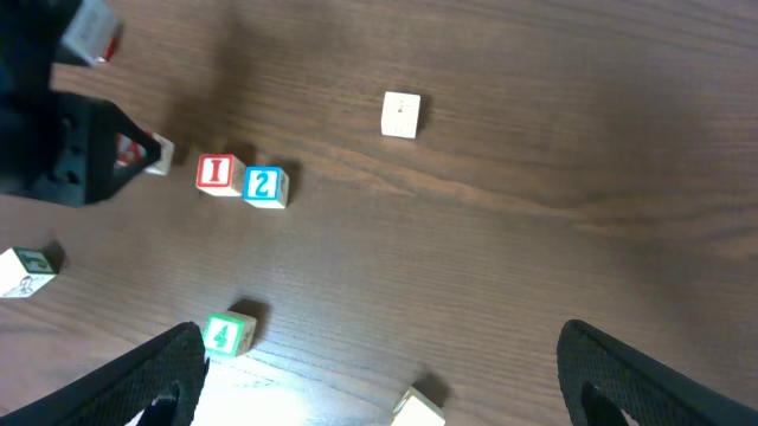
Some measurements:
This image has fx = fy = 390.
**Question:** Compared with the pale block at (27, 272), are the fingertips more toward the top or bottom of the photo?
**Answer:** The fingertips are closer to the bottom edge than the pale block at (27, 272).

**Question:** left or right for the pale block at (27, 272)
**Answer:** Looks like left.

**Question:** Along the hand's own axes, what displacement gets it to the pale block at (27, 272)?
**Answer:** Move 290 mm left, 107 mm down and 193 mm forward.

